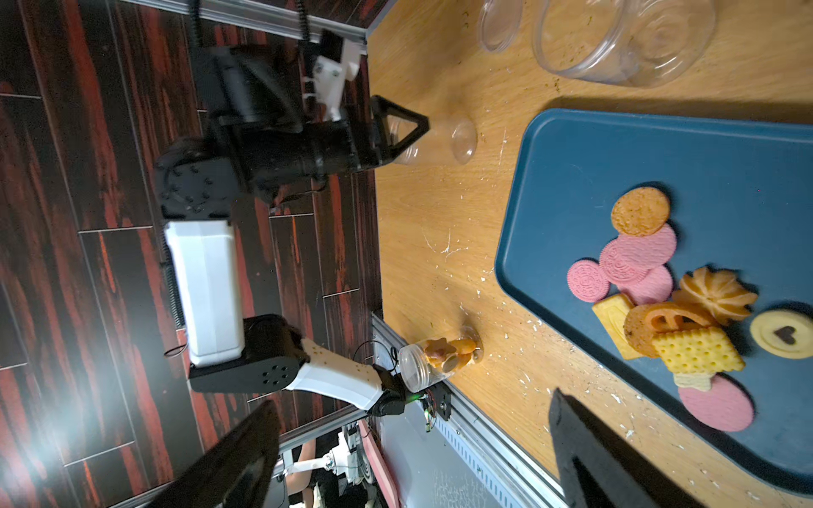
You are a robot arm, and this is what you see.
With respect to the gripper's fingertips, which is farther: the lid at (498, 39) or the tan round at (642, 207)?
lid

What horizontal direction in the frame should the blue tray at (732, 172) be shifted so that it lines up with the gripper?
left

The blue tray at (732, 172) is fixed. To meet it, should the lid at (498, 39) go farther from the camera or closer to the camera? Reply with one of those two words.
closer

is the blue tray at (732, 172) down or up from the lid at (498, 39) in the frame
down

